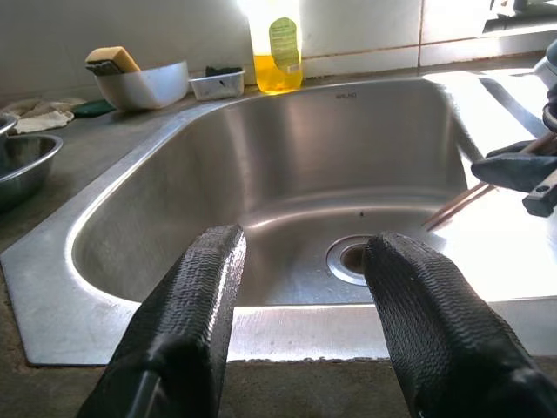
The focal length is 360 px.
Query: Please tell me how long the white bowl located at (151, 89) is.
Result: about 119 millimeters
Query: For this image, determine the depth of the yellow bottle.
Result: about 475 millimeters
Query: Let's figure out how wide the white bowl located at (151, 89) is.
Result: about 51 millimeters
